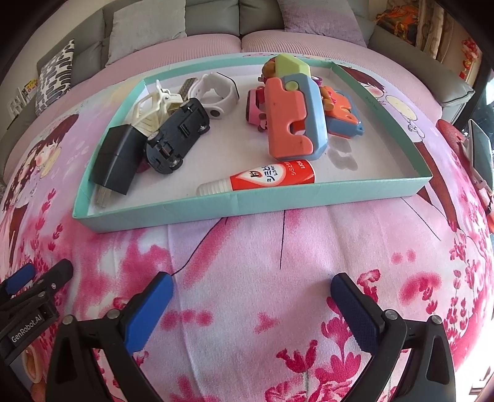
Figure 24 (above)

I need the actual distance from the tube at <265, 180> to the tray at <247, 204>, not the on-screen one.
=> around 2 cm
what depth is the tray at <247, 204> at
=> around 11 cm
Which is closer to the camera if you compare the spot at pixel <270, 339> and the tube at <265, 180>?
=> the spot at pixel <270, 339>
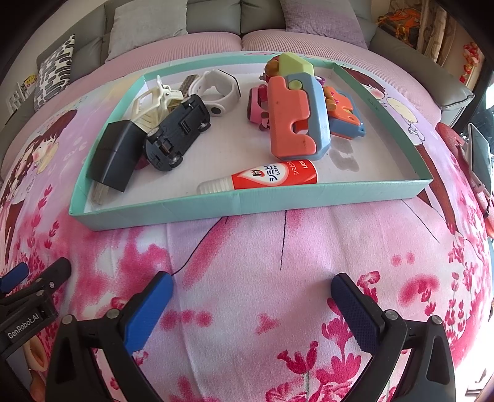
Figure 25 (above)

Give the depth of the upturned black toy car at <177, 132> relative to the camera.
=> around 13 cm
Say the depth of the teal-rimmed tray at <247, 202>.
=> around 11 cm
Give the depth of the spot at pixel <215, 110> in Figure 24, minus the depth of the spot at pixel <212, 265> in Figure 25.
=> 5 cm
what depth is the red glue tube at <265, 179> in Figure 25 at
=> around 11 cm
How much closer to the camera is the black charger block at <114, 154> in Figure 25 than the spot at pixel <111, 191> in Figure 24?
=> 3 cm
